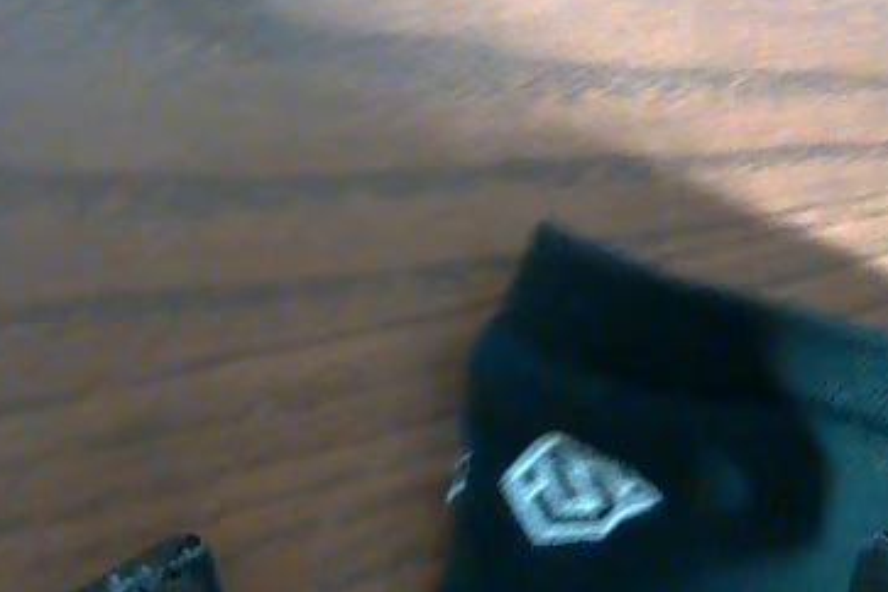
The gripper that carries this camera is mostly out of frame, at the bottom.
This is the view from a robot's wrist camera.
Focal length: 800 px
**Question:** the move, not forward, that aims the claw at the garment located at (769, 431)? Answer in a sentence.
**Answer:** You point straight at the garment after moving 3.6 centimeters right and 0.1 centimeters up.

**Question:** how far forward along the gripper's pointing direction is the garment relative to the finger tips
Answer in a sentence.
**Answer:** Measured along the approach axis, the fingertips are short of the garment by 2.8 centimeters.

